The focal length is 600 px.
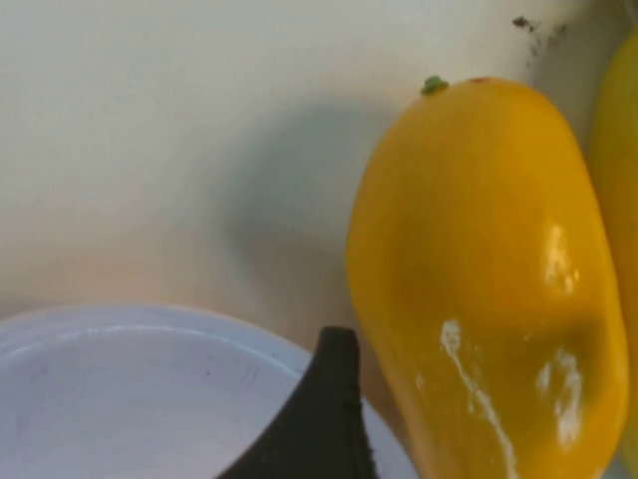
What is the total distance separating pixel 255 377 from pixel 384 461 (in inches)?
1.85

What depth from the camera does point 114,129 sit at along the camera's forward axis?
0.176m

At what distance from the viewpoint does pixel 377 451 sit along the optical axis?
185 mm

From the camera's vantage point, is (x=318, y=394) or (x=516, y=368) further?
(x=516, y=368)

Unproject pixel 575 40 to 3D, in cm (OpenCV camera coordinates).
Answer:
(7.5, -6.0, 17.5)

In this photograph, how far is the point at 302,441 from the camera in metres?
0.078

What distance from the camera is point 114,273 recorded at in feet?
0.597

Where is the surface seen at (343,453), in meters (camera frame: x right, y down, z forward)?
(0.004, 0.026, 0.078)

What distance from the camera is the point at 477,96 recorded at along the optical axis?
0.460 feet

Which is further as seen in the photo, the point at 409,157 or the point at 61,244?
the point at 61,244

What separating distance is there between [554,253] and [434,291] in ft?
0.086

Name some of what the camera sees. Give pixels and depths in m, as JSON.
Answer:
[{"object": "mango", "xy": [488, 290], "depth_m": 0.129}]

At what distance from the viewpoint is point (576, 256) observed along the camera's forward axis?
0.131 metres

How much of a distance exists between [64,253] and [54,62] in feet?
0.182

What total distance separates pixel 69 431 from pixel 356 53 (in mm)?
143

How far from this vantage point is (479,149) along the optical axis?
133 mm

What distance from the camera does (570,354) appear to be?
5.11 inches

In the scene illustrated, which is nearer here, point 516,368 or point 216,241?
point 516,368
